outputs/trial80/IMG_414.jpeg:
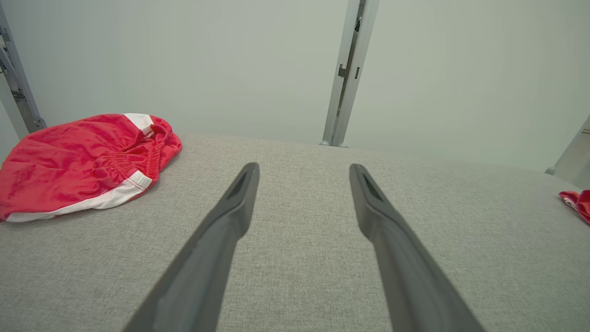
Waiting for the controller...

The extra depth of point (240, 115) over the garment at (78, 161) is 449 millimetres.
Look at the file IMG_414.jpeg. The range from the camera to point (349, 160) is 425 millimetres.
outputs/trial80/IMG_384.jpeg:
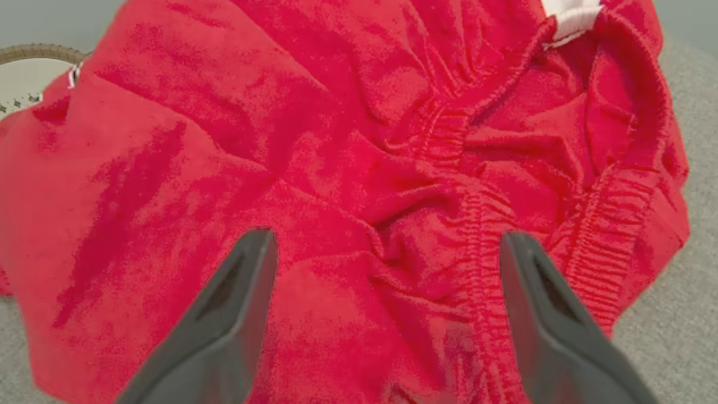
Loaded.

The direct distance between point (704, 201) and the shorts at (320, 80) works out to 148 millimetres.
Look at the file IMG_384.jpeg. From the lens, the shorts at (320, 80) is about 182 millimetres away.
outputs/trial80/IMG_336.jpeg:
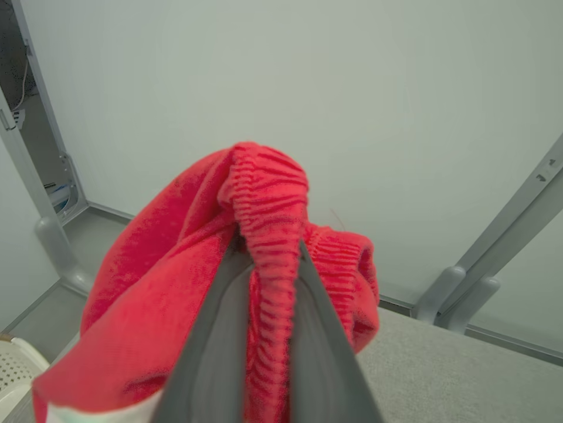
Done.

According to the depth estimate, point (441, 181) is 500 millimetres from the camera.
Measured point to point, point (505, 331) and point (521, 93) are 531 millimetres apart.
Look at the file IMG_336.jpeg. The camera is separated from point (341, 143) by 498 millimetres.
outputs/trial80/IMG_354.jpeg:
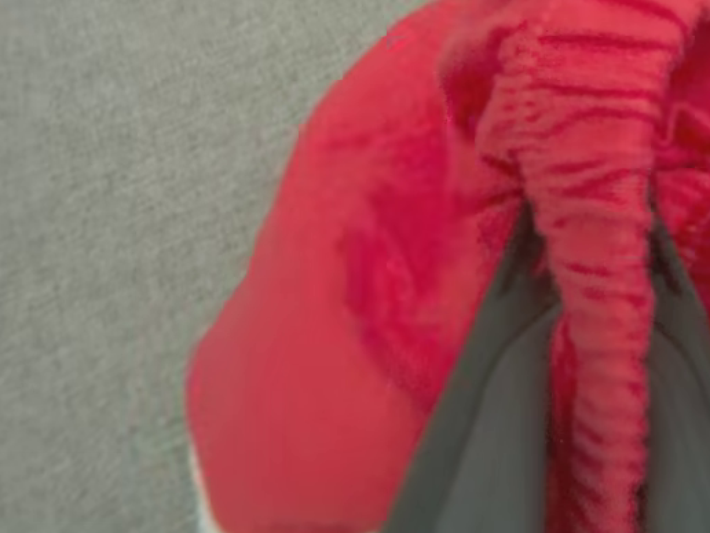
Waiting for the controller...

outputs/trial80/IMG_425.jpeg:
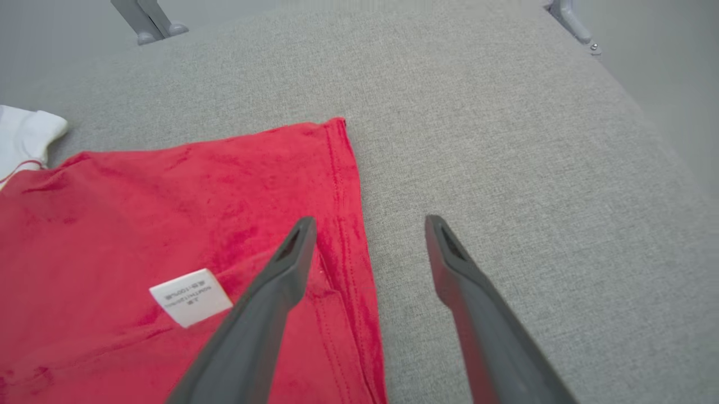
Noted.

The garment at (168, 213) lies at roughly 182 millimetres from the camera.
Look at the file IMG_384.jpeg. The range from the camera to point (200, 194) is 155 millimetres.
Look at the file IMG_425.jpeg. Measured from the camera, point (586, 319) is 156 millimetres away.
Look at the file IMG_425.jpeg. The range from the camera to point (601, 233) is 174 millimetres.
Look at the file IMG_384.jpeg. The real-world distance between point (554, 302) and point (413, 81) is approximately 121 millimetres.
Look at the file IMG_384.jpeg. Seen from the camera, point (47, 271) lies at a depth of 131 millimetres.
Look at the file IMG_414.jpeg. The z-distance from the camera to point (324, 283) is 208 millimetres.
